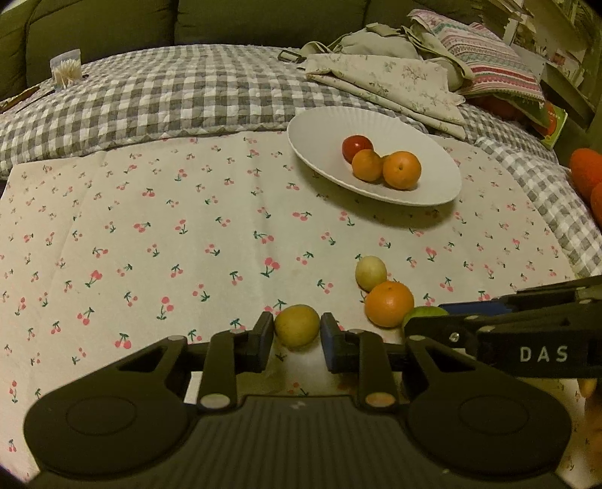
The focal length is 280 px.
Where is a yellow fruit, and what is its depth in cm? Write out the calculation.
Pixel: (297, 325)
Edge pixels: (297, 304), (297, 350)
Apparent span = 350 - 304 = 46 px
Actual span ~ 2.7 cm
Distance from the camera = focal length * actual span / apparent span = 280 * 2.7 / 46 = 16.4 cm
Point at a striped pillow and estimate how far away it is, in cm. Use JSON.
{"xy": [493, 56], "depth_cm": 43.0}
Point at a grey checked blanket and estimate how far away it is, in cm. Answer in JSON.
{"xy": [169, 94], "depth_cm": 30.5}
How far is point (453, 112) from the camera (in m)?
0.407
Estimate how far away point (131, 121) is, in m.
0.291
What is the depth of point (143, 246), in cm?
21.3
